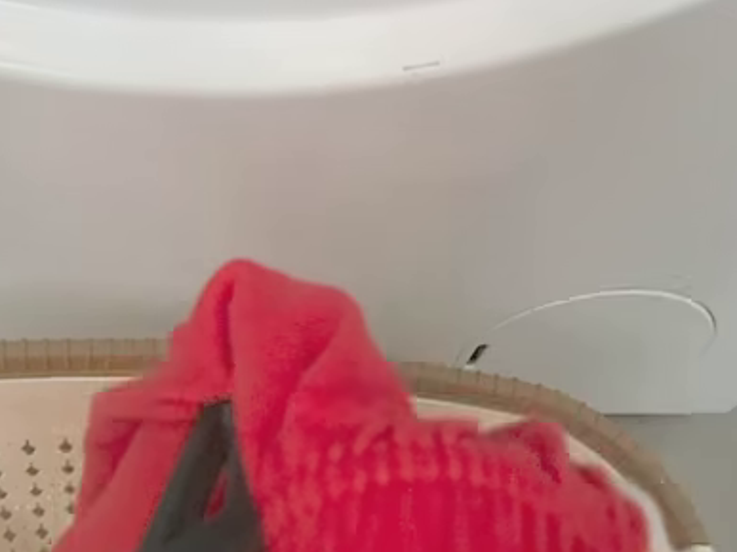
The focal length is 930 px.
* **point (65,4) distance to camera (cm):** 24.6
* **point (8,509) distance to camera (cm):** 35.1
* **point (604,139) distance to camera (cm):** 29.3
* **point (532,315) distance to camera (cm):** 38.0
